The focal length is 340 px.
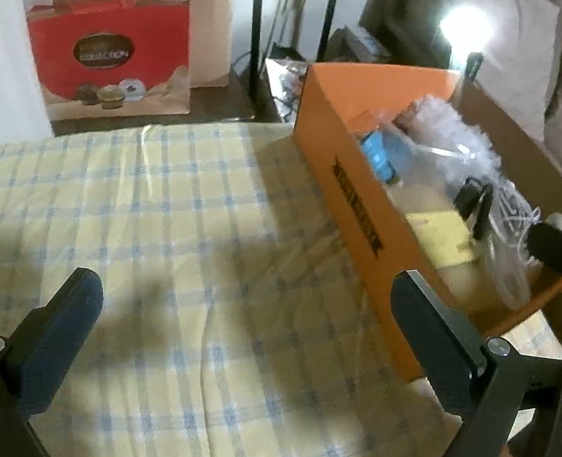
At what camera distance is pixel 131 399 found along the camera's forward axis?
0.199 metres

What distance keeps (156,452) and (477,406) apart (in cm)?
20.3

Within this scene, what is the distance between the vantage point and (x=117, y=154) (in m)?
0.322

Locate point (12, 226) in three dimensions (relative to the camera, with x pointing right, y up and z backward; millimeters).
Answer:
(-247, -9, -250)

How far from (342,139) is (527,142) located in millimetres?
253

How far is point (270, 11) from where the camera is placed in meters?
0.924

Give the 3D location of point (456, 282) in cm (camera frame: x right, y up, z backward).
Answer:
(12.7, -4.3, -22.6)

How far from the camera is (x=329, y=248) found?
0.996 ft

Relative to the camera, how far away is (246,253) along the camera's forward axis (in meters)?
0.286

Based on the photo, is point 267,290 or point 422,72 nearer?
point 267,290

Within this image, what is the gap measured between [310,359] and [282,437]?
0.203ft

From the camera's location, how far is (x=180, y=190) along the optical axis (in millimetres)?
313

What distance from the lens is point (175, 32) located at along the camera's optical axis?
1.646 ft

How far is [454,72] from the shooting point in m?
0.381

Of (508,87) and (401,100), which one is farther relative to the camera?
(508,87)

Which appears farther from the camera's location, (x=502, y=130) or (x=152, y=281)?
(x=502, y=130)

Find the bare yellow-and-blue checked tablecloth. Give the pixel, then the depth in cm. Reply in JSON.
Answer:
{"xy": [159, 216], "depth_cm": 29.1}

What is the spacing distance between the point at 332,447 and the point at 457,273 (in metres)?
0.150
